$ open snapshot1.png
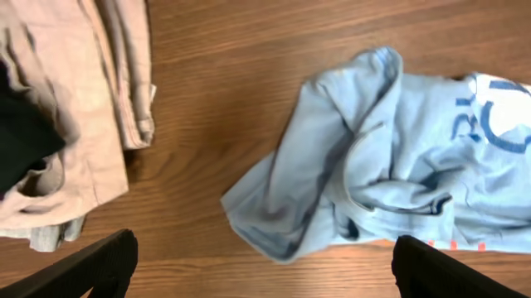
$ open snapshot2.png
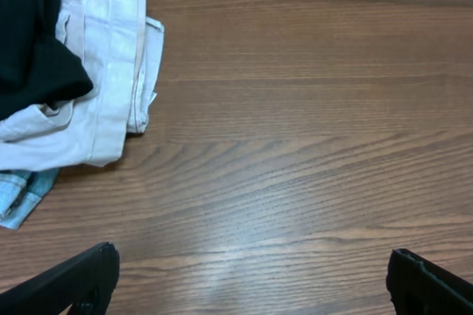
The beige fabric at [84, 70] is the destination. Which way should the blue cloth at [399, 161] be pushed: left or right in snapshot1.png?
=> left
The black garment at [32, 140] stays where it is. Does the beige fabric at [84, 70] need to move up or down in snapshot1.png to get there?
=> down
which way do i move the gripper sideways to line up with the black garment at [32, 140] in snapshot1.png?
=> left
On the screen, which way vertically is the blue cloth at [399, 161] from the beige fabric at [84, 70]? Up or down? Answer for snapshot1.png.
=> down
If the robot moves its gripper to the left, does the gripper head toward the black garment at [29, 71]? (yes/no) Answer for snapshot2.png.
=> yes
